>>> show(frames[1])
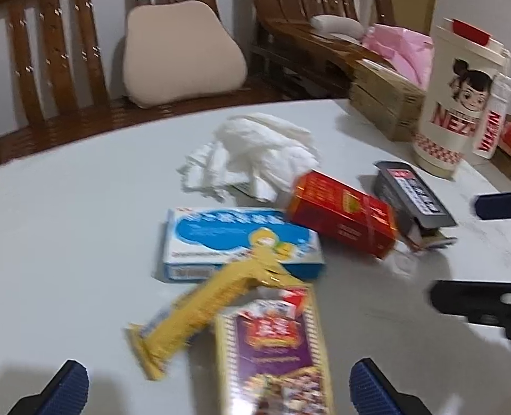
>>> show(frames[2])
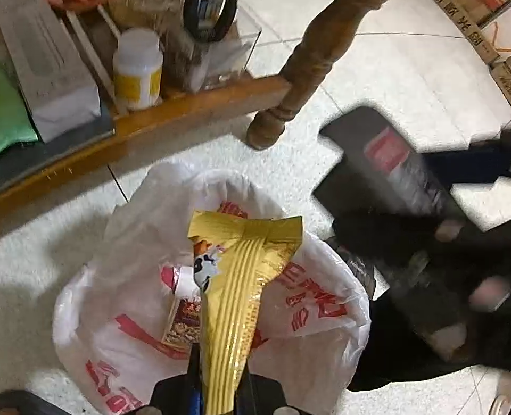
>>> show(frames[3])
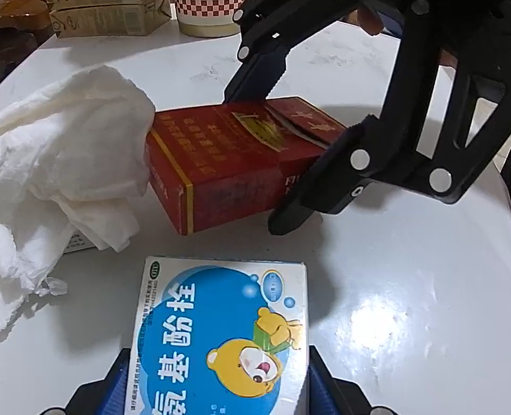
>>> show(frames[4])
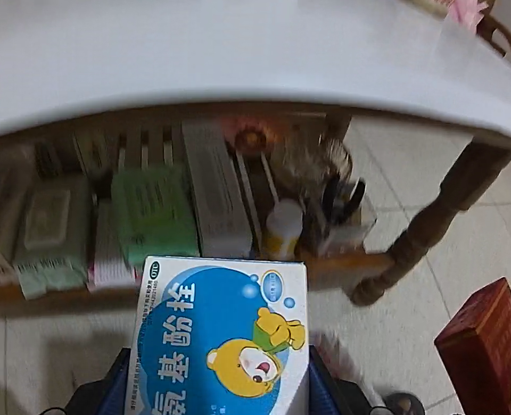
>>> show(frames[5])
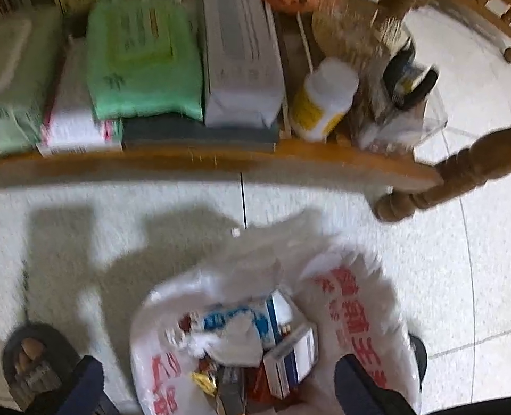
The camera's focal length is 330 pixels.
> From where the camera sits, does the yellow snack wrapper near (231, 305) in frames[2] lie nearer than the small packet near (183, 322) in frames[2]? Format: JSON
{"result": true}
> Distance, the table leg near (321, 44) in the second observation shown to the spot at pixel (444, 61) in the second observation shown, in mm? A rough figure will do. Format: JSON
{"result_mm": 1104}
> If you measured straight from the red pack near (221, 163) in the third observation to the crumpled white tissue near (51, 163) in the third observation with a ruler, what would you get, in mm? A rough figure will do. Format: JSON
{"result_mm": 65}
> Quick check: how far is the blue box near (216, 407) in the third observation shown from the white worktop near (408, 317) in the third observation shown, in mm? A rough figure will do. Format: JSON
{"result_mm": 101}
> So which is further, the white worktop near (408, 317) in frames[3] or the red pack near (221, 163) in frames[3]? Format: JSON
{"result": "white worktop"}
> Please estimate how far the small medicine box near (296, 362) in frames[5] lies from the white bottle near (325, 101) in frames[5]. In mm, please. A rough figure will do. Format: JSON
{"result_mm": 292}
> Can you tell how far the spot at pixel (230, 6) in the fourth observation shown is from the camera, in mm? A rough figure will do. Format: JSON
{"result_mm": 195}
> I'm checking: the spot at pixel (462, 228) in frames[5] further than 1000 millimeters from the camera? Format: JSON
{"result": false}
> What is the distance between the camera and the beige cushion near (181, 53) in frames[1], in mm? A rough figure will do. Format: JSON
{"result_mm": 986}
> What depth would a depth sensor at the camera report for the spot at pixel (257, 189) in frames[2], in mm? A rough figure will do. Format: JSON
{"result_mm": 292}
